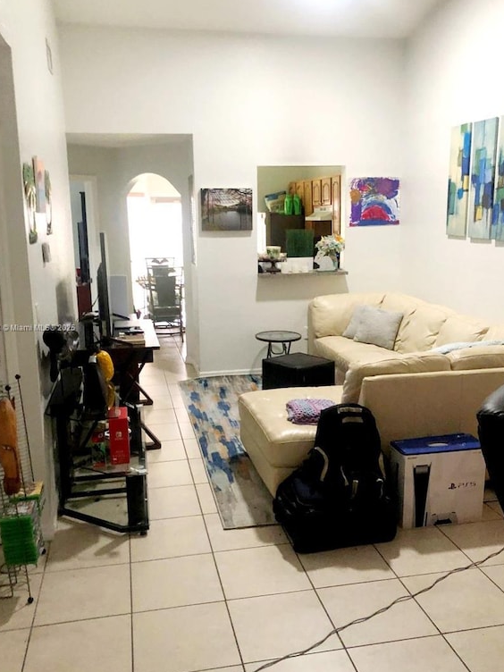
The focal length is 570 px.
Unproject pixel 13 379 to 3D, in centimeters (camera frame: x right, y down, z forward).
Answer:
(-110, 20, 260)

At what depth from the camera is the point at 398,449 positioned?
9.16 feet

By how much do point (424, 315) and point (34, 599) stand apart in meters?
3.48

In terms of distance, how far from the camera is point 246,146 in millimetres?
5277

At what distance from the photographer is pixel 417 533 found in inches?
109

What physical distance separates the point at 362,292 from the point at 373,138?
59.6 inches

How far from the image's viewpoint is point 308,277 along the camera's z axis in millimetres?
5688

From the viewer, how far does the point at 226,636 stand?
2118 mm

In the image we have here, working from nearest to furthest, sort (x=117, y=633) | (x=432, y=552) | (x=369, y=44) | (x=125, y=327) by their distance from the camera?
(x=117, y=633)
(x=432, y=552)
(x=125, y=327)
(x=369, y=44)

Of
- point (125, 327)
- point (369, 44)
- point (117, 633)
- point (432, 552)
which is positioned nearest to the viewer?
point (117, 633)

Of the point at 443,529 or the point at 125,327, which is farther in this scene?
the point at 125,327

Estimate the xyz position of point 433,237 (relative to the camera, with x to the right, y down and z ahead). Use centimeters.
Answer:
(162, -88, 506)

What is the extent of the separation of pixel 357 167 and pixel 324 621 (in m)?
4.40

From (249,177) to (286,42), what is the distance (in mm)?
1251

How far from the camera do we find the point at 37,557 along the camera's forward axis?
244cm

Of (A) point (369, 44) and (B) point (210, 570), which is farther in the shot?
(A) point (369, 44)

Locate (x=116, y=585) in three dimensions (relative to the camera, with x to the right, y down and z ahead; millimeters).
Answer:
(-578, 1066, 2426)

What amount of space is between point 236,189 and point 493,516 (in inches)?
142

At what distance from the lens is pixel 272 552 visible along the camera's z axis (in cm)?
264

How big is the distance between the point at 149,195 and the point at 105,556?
370 inches

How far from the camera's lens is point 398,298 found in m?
5.25

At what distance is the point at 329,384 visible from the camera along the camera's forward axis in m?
4.52

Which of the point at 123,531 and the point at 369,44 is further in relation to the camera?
the point at 369,44
